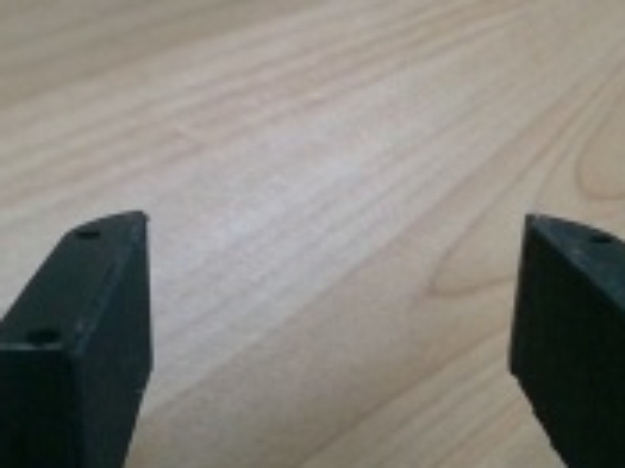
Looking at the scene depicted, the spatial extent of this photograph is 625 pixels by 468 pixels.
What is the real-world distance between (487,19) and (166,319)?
0.113m

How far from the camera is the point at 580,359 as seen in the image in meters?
0.085

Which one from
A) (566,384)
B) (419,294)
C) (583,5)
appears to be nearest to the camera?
(566,384)

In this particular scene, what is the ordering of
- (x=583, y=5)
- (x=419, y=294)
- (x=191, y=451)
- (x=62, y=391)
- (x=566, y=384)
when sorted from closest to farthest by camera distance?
(x=62, y=391) < (x=566, y=384) < (x=191, y=451) < (x=419, y=294) < (x=583, y=5)

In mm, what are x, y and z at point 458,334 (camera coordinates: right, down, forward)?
(26, 18, 141)

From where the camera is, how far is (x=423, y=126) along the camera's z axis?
166 mm

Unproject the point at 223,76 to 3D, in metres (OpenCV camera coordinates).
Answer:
(-0.019, -0.033, 0.160)

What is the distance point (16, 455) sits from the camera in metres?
0.069

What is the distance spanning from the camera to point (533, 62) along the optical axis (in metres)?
0.186

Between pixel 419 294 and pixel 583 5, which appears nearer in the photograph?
pixel 419 294

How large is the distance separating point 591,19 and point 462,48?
1.64 inches

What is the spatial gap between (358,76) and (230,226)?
5.0cm

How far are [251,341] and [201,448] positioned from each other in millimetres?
20

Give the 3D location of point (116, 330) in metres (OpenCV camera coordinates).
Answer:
(-0.021, 0.010, 0.081)

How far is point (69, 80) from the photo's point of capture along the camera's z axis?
149 mm

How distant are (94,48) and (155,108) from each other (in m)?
0.019

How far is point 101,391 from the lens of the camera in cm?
7.4

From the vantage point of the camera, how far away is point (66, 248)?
0.285 ft

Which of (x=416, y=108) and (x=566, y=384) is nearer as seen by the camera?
(x=566, y=384)

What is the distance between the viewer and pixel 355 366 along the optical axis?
0.132 m

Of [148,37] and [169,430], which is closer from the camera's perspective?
[169,430]

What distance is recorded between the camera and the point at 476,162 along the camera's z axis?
16.4cm

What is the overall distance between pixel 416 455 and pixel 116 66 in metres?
0.094
